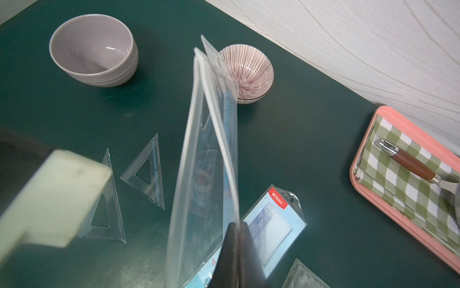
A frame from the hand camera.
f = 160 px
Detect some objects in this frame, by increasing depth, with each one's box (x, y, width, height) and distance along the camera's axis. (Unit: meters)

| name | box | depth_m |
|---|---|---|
| blue stationery package | [184, 185, 123, 103] | 0.275 |
| white ceramic bowl | [49, 14, 89, 73] | 0.291 |
| striped bowl | [220, 44, 54, 60] | 0.340 |

